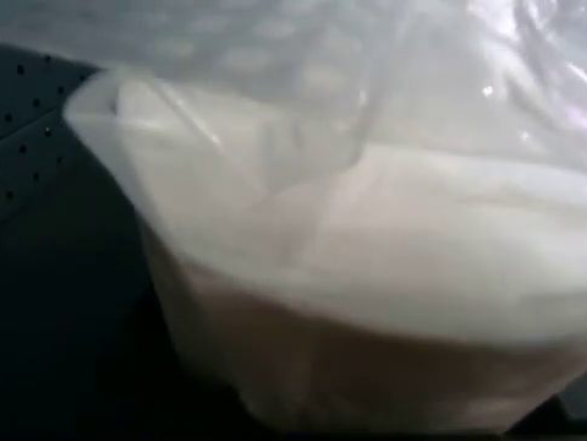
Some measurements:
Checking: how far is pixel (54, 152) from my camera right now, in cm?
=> 34.0 cm
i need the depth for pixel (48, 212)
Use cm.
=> 31.7 cm
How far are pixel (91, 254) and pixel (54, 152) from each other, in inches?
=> 4.3 in
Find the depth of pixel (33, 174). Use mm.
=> 328 mm
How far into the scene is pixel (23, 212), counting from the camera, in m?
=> 0.315 m
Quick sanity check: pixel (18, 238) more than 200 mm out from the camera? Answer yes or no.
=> yes
